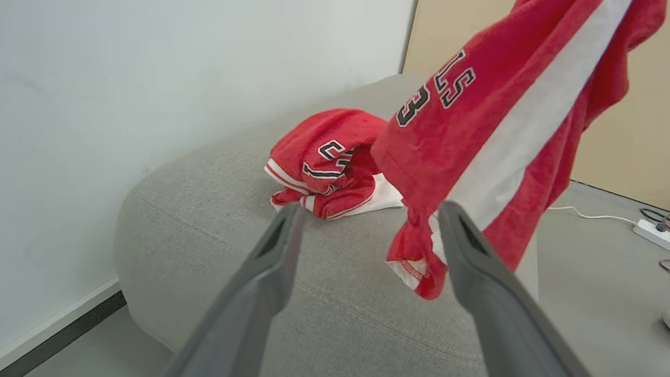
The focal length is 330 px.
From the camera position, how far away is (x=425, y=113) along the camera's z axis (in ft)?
0.688

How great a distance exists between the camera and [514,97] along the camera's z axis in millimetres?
162

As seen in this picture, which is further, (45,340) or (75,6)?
(45,340)

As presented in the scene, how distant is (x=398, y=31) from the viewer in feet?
4.584

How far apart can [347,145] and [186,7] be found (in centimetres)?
43.1

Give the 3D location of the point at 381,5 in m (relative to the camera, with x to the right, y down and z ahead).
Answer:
(0.168, -0.666, 1.166)

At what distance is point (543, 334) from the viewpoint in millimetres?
59

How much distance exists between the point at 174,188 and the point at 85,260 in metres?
0.269

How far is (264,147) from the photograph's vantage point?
51.9cm

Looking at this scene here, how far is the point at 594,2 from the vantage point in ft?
0.459

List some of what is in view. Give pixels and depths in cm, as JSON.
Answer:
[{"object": "power strip", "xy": [669, 239], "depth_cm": 101.5}]

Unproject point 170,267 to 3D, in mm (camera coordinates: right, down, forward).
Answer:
(-197, 95, 409)

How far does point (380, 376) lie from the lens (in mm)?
312

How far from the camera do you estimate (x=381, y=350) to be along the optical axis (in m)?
0.314

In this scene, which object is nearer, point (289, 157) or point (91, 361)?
point (289, 157)

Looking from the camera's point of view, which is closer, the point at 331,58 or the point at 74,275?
the point at 74,275

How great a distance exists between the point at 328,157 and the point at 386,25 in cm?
113.6

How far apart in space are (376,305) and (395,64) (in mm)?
1377
